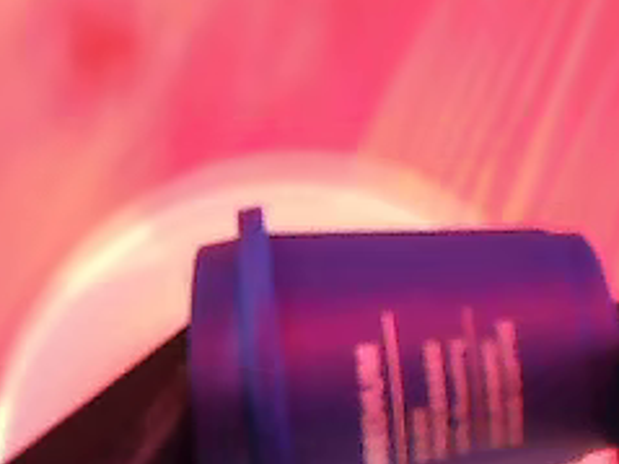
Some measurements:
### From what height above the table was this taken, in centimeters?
Approximately 24 centimeters.

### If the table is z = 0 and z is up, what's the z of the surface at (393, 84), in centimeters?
Approximately 0 centimeters.

